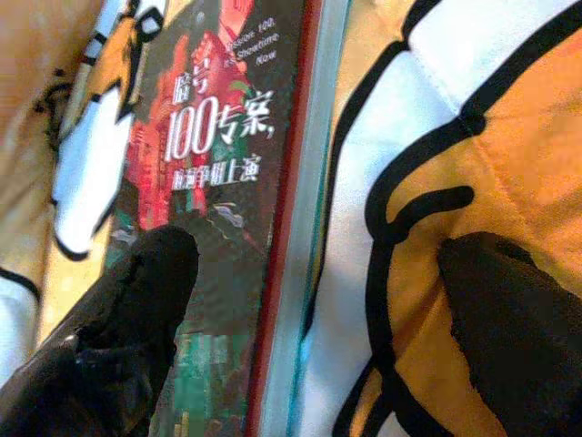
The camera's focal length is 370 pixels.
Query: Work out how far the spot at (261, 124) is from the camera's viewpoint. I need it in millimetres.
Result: about 121 mm
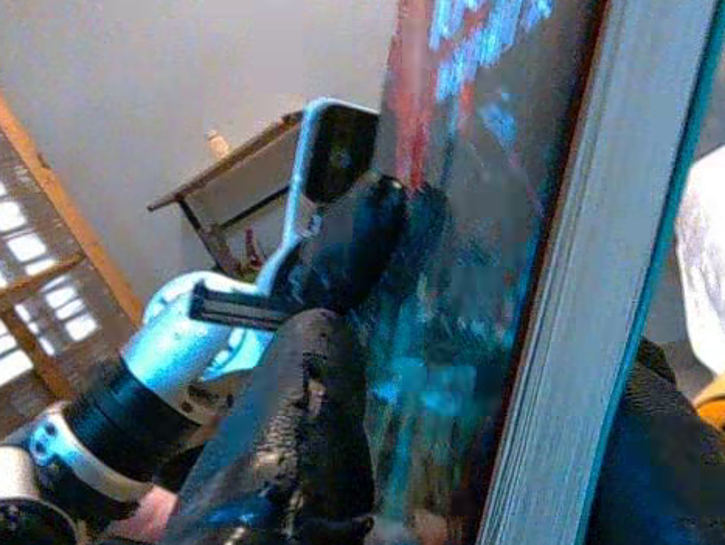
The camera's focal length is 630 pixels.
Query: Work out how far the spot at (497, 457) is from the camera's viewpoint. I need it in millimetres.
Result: about 66 mm
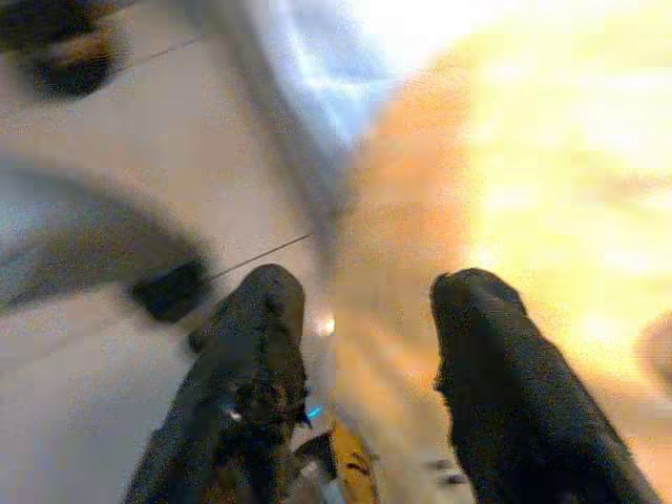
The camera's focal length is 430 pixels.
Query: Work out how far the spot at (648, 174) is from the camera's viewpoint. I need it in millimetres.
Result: about 147 mm
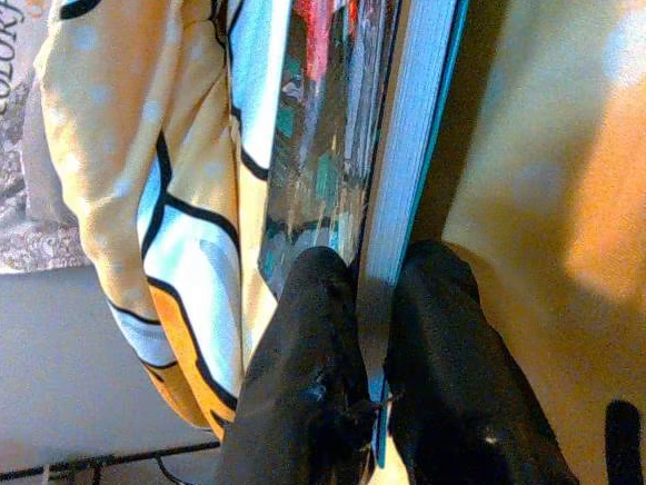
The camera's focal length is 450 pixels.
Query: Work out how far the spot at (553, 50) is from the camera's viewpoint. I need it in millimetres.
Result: about 74 mm
